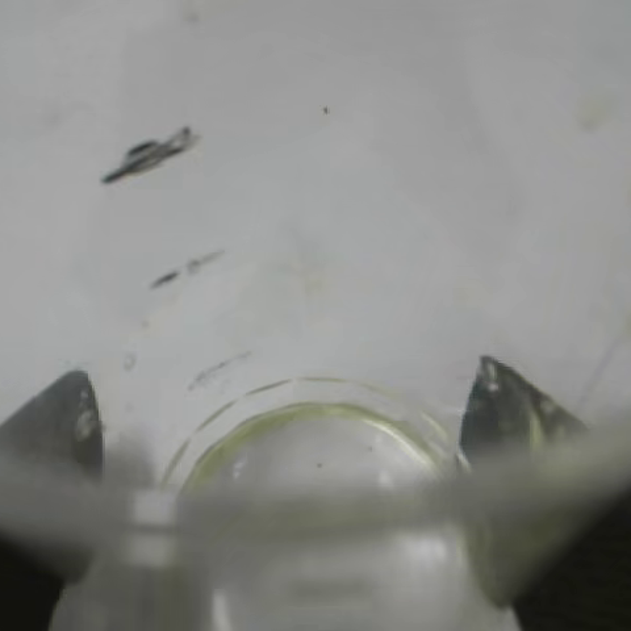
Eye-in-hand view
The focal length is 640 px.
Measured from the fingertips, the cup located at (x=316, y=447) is 1.0 centimetres away.
